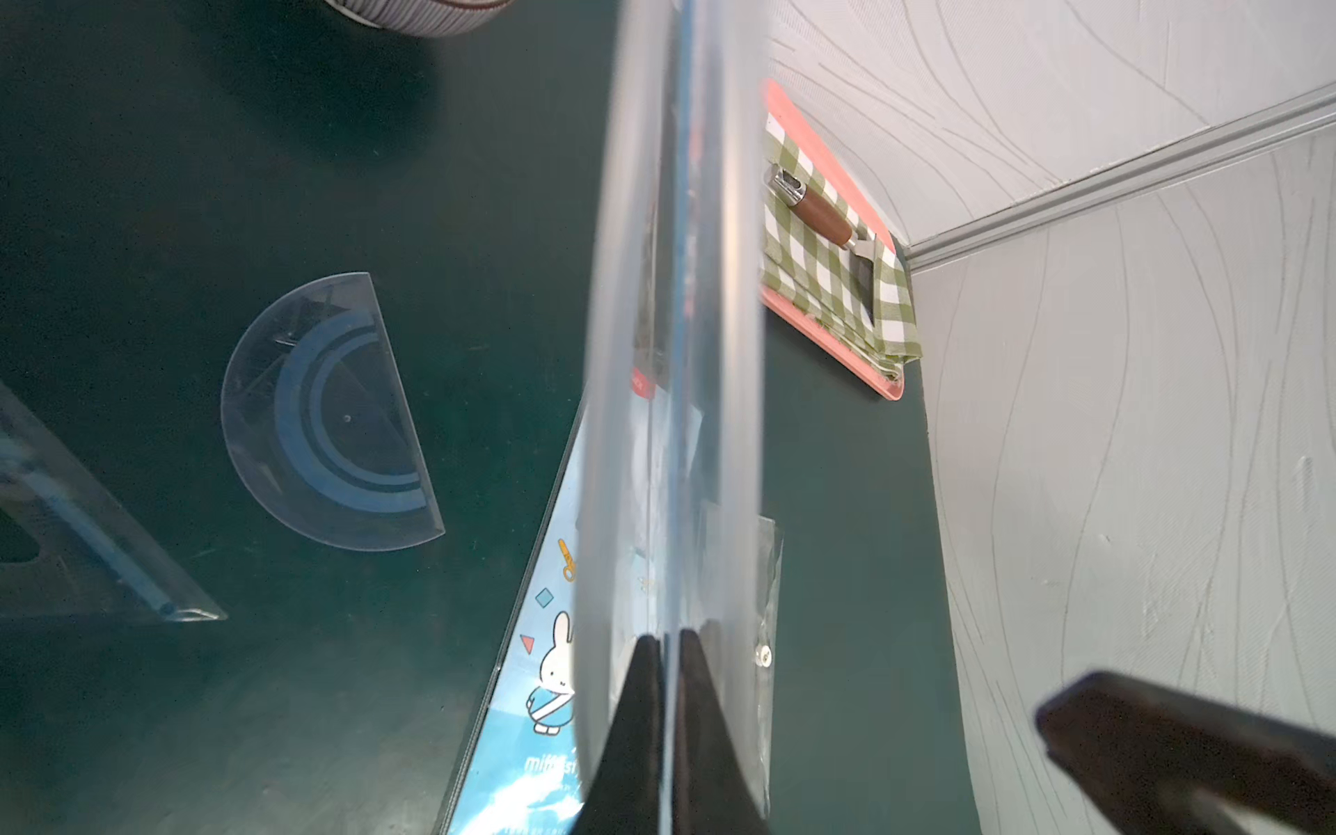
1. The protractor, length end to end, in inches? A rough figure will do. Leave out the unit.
4
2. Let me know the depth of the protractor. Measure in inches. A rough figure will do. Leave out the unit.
7
